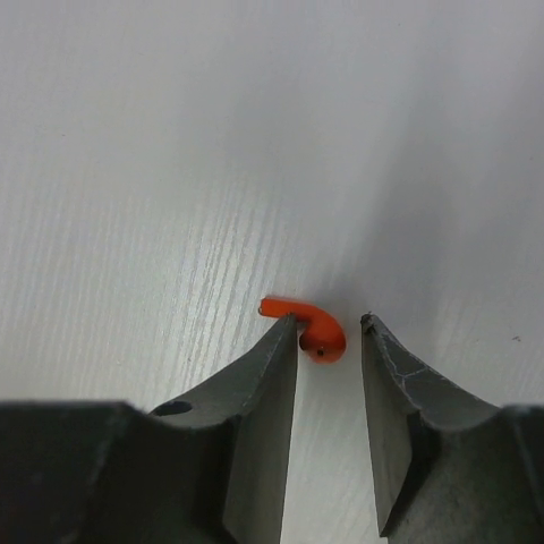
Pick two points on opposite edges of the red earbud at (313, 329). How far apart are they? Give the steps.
Actual span ~ 3.0 cm
Edge pixels: (276, 297), (342, 354)
Apparent span = sqrt((342 - 276)**2 + (354 - 297)**2) = 87 px
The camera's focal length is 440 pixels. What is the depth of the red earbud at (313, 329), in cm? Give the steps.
Distance = focal length * actual span / apparent span = 440 * 3.0 / 87 = 15.2 cm
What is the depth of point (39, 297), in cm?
16.2
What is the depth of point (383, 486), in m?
0.087
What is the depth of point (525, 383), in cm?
15.1
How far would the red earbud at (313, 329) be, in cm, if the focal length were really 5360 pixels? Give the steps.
Distance = focal length * actual span / apparent span = 5360 * 3.0 / 87 = 184.8 cm
